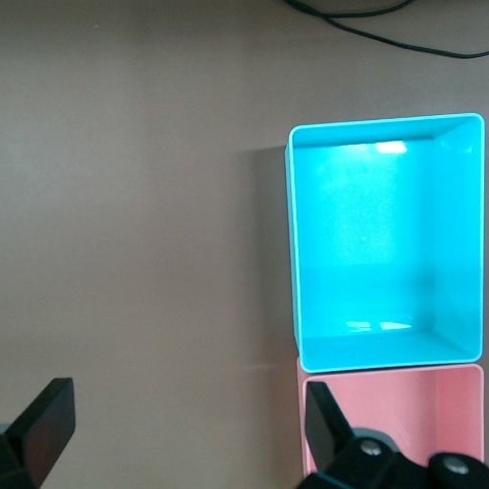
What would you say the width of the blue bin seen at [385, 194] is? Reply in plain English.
The true width of the blue bin seen at [385, 194] is 24.5 cm.
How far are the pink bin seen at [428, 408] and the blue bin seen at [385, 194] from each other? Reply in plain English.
Going straight from the pink bin seen at [428, 408] to the blue bin seen at [385, 194] covers 34.2 cm.
